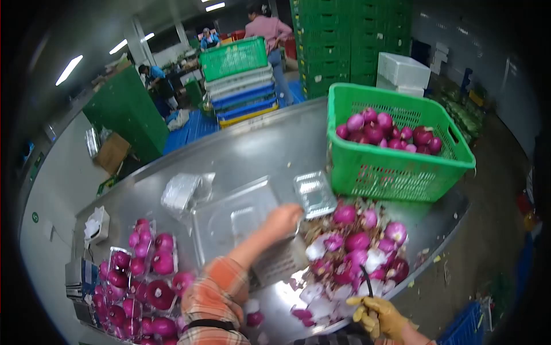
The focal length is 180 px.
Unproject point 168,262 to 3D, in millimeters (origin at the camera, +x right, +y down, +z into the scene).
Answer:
(-410, 319, 497)

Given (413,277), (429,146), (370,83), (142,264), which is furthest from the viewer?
(370,83)

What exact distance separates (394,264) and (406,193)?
281 millimetres

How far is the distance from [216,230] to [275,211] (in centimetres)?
26.1

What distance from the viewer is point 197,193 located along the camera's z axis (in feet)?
2.291

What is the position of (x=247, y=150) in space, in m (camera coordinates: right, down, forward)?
(-0.166, -0.132, 0.913)

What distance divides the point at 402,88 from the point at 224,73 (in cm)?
197.4

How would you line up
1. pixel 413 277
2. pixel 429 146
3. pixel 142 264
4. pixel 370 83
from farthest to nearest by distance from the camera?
pixel 370 83 → pixel 429 146 → pixel 142 264 → pixel 413 277

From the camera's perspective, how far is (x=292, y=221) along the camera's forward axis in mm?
408

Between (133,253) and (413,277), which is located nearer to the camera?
(413,277)

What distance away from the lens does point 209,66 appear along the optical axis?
116.7 centimetres

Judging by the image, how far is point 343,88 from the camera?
659 mm

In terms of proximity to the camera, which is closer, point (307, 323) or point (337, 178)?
point (307, 323)

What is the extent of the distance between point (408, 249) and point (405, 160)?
1.078 ft

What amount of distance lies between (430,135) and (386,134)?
0.250 meters

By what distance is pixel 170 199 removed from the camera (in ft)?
2.034

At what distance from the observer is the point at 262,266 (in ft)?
1.621

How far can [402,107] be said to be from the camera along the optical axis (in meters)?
0.662

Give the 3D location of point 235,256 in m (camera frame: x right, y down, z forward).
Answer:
(-0.090, 0.166, 0.327)

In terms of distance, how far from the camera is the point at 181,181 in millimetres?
675

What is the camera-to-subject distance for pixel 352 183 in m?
0.588

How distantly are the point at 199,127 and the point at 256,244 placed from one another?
8.055 feet

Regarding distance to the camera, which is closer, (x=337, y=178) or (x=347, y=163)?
(x=347, y=163)
